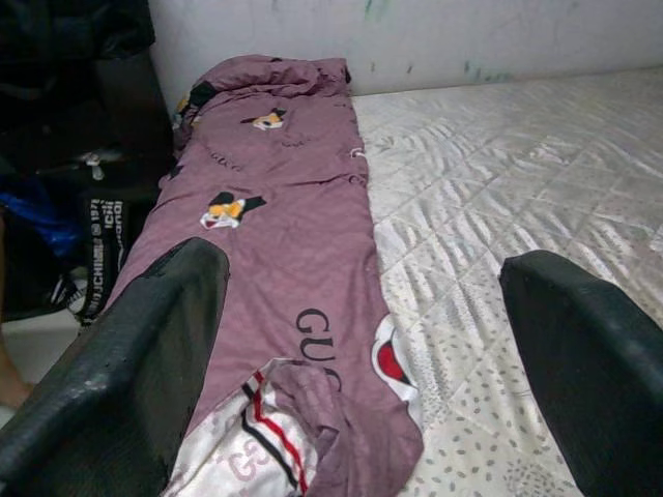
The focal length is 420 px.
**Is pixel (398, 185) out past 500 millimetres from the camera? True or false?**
True.

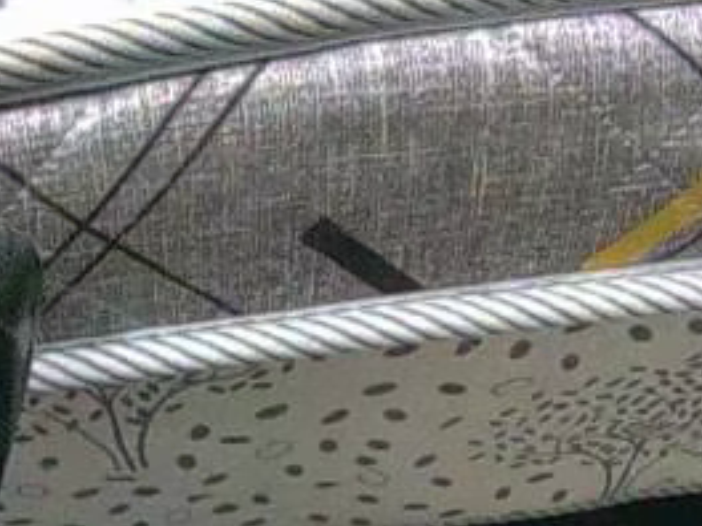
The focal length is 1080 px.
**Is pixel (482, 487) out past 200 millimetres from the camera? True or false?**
True.

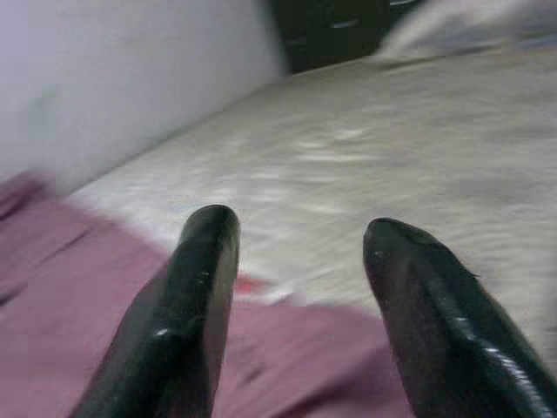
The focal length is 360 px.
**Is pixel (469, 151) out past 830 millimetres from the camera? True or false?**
False.

